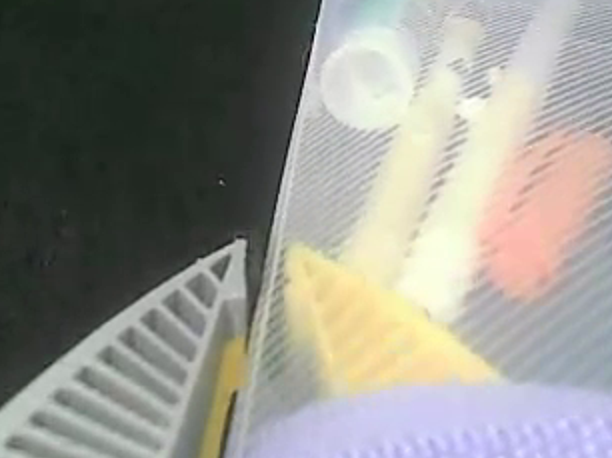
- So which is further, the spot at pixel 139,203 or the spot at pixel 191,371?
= spot at pixel 139,203
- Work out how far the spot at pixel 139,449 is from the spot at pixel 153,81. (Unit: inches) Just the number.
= 6.6
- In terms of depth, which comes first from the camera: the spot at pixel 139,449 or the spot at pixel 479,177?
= spot at pixel 139,449
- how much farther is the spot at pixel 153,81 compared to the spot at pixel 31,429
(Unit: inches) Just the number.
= 6.0
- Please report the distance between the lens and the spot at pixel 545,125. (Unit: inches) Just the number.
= 9.5
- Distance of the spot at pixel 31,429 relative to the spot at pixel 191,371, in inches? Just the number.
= 0.7
